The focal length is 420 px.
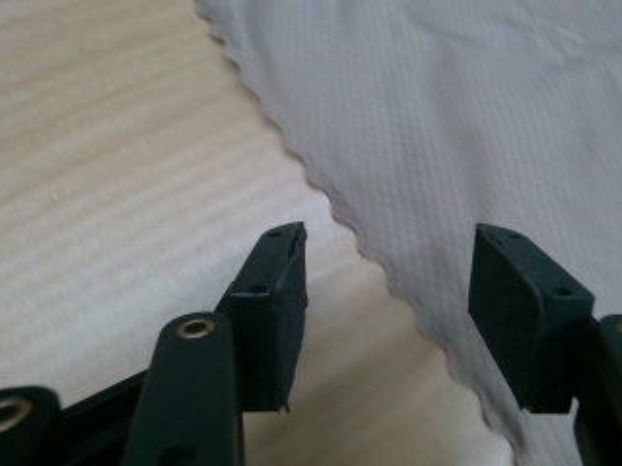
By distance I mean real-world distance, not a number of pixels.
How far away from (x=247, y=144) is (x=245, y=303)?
7.7cm

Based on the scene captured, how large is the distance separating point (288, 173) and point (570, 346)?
0.09 metres

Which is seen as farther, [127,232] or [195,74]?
[195,74]

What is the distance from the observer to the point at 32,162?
0.428 feet

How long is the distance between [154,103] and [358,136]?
6.7 centimetres

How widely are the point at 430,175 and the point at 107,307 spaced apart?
0.10 meters

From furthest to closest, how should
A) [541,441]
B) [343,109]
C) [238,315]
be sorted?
[343,109], [541,441], [238,315]

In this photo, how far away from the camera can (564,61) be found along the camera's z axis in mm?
159

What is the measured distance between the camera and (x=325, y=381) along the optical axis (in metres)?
0.11

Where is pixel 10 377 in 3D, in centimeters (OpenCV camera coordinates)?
(-7.1, 3.4, 10.6)

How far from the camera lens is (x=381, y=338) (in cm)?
11.2

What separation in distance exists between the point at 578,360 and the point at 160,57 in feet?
0.50

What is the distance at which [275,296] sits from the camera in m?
0.07

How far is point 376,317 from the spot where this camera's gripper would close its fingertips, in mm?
16

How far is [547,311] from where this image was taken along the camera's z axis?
0.07 m

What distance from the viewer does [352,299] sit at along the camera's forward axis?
117 millimetres

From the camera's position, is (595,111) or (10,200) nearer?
(10,200)

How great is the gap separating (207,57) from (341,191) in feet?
0.23

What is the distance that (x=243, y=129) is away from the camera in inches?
5.47

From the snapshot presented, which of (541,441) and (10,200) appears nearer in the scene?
(541,441)

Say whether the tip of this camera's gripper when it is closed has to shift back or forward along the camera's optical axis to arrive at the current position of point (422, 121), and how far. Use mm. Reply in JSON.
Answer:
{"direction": "forward", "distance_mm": 31}

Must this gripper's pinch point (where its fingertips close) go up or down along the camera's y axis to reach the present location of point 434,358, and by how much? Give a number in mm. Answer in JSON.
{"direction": "down", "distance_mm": 26}

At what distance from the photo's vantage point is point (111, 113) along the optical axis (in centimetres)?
13.9

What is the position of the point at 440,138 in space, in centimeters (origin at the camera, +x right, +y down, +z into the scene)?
(4.4, -3.2, 14.1)

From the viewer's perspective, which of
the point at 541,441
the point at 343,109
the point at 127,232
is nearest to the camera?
the point at 541,441

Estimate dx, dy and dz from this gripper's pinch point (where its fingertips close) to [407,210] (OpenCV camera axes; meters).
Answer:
(0.010, -0.014, 0.017)

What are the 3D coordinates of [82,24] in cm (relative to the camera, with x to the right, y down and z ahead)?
(-8.0, -7.3, 15.5)
